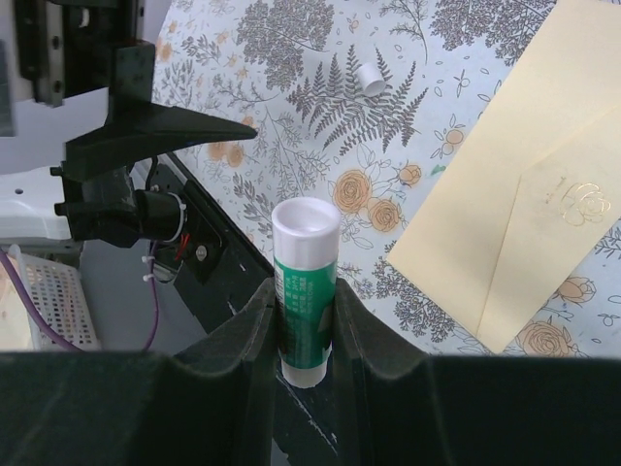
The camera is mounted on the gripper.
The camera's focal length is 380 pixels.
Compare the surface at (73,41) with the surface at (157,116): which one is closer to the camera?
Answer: The surface at (73,41)
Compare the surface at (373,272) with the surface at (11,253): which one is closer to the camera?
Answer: The surface at (373,272)
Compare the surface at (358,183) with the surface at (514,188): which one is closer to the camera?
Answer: The surface at (514,188)
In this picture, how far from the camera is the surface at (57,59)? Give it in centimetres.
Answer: 17.8 centimeters
